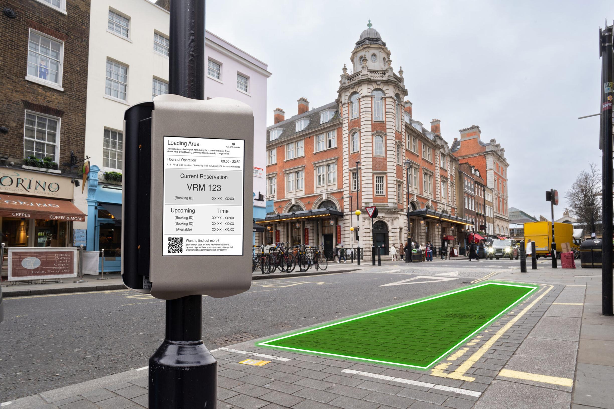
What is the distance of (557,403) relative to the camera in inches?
97.3

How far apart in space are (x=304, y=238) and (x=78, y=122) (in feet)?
88.3

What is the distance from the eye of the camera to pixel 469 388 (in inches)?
111

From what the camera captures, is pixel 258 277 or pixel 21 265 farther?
pixel 258 277

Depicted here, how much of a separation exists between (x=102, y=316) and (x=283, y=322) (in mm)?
2868

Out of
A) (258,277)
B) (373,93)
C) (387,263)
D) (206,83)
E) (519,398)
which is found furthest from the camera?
(373,93)

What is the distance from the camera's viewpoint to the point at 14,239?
45.0 ft

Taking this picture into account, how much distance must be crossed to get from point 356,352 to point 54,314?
5184 mm

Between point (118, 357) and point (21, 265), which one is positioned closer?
point (118, 357)

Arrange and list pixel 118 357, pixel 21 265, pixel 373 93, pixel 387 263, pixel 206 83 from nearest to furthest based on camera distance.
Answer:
pixel 118 357 → pixel 21 265 → pixel 206 83 → pixel 387 263 → pixel 373 93

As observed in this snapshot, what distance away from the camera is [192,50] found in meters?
1.71

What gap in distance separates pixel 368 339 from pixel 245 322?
2.08m

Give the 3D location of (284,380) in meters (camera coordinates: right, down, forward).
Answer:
(-0.17, 1.34, 3.07)

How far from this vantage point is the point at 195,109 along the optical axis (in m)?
1.58

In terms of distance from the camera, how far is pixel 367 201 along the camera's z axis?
3553cm

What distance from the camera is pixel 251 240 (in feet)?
5.24

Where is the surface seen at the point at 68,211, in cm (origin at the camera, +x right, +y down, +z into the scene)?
(-839, 23, 1416)

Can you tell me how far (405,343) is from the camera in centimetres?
430

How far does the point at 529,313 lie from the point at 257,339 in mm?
4124

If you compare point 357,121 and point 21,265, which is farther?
point 357,121

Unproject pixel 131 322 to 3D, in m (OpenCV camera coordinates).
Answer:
(-2.51, 1.69, 5.75)

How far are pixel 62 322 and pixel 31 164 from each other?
10498 millimetres

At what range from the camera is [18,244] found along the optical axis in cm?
1377
